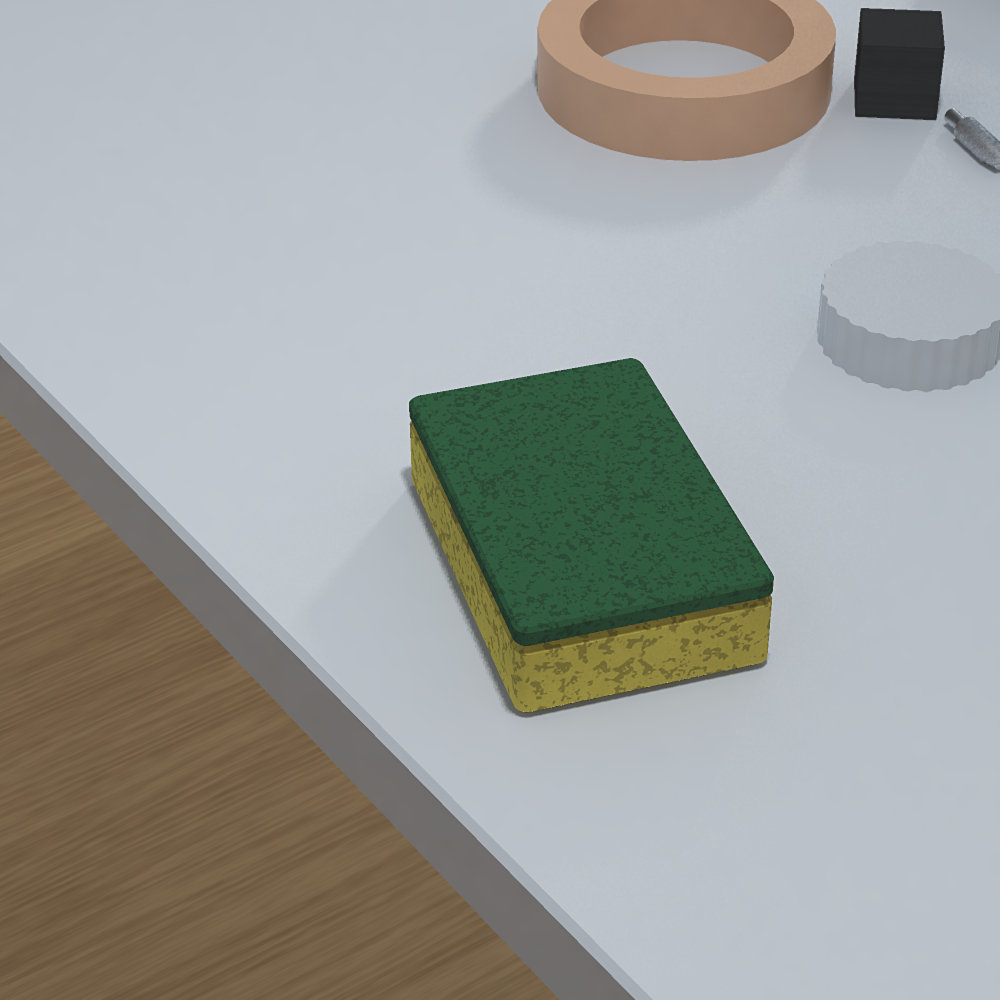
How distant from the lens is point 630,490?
2.014 ft

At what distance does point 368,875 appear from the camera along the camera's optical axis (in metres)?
1.57

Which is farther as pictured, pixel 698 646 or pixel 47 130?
pixel 47 130

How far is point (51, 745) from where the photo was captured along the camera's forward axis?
1.67m

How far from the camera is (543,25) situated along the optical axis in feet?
2.75

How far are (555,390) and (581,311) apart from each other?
8.9cm

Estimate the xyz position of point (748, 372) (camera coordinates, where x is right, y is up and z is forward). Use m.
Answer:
(0.075, 0.038, 0.707)

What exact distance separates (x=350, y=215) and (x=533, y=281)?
7.3 centimetres

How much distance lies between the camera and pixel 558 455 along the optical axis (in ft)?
2.05

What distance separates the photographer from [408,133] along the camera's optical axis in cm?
82.5

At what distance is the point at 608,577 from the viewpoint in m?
0.59

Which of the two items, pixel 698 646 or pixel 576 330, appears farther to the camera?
pixel 576 330

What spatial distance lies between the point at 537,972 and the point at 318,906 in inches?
39.65

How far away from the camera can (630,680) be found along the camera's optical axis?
0.59 meters

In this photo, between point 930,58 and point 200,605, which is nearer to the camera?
point 200,605

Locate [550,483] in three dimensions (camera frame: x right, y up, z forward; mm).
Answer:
(13, 4, 616)

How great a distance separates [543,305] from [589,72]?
0.11 meters
